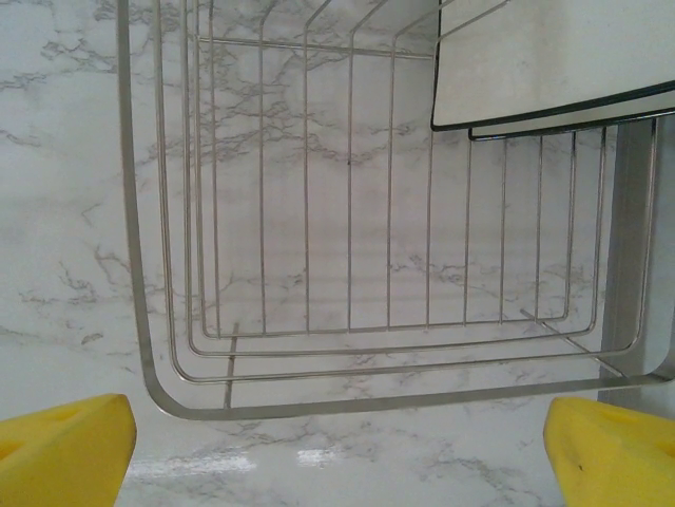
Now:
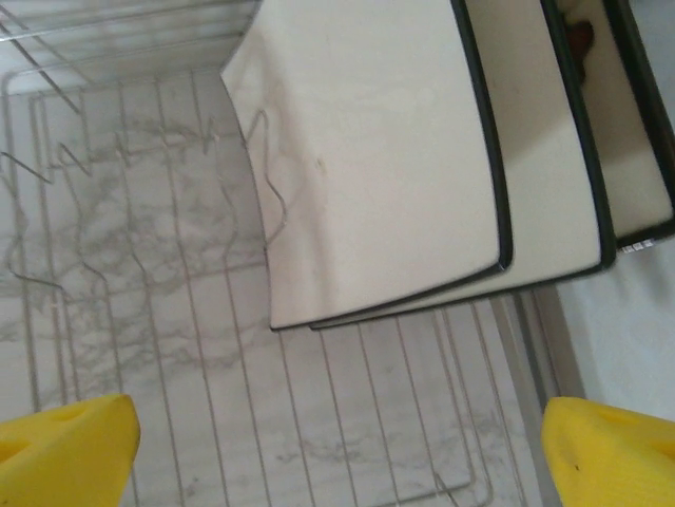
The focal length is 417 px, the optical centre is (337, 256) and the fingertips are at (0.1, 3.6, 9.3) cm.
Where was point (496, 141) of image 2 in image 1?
out of view
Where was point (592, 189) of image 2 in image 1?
out of view
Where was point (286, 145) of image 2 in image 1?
out of view
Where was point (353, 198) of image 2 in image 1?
out of view
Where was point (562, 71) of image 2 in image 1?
out of view
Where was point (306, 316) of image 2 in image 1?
[496, 111]
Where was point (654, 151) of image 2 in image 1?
out of view
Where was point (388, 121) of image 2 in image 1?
out of view
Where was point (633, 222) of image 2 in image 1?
out of view
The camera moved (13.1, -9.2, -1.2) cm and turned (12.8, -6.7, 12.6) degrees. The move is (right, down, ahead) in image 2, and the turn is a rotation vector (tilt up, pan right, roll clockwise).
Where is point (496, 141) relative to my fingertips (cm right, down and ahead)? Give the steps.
In image 1: out of view, so can't triangulate
Estimated depth ≈ 13.2 cm
Right of the camera = (x - centre x) * depth / focal length = (496 - 337) * 13.2 / 417 = 5.0 cm
Down from the camera = (y - centre y) * depth / focal length = (141 - 256) * 13.2 / 417 = -3.6 cm
Offset = (right, down, depth) - fingertips = (5.0, -3.6, 13.2) - (0.1, 3.6, 9.3) = (4.9, -7.2, 3.9) cm
Between the fingers? no
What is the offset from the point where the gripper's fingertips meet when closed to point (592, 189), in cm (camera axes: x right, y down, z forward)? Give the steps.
In image 1: out of view, so can't triangulate
Estimated depth ≈ 13.3 cm
Right of the camera = (x - centre x) * depth / focal length = (592 - 337) * 13.3 / 417 = 8.1 cm
Down from the camera = (y - centre y) * depth / focal length = (189 - 256) * 13.3 / 417 = -2.1 cm
Offset = (right, down, depth) - fingertips = (8.1, -2.1, 13.3) - (0.1, 3.6, 9.3) = (8.0, -5.7, 4.0) cm
Between the fingers? no
